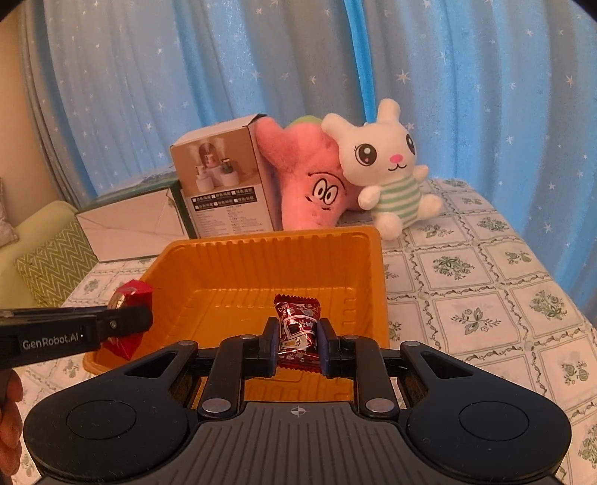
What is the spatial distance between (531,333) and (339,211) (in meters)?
0.31

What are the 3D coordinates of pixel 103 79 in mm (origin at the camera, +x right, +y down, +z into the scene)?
(-698, -642, 663)

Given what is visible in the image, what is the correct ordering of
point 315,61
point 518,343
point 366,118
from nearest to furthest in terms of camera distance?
point 518,343
point 315,61
point 366,118

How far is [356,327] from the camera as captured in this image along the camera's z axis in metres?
0.27

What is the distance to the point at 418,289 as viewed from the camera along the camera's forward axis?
0.964 feet

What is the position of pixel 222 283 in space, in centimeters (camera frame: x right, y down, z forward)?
(-9.9, 3.4, 35.7)

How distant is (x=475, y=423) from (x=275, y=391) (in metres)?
0.21

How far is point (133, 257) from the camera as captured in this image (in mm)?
479

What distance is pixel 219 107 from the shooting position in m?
0.67

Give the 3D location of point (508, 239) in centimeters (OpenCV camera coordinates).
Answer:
(30.4, -2.6, 32.0)

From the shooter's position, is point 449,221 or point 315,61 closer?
point 449,221

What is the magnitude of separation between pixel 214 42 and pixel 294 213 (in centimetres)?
51.7

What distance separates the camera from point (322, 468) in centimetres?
3.9

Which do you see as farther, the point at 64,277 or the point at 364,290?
the point at 64,277

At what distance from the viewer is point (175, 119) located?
682mm

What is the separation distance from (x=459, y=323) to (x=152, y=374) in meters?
0.27

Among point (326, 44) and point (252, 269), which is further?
point (326, 44)

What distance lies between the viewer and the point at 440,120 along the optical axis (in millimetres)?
454

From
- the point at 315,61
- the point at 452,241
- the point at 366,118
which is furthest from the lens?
the point at 366,118

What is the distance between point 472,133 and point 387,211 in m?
0.36

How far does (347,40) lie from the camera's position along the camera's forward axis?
0.41 meters

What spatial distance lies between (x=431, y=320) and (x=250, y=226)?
302 millimetres

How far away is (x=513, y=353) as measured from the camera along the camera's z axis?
0.645 feet
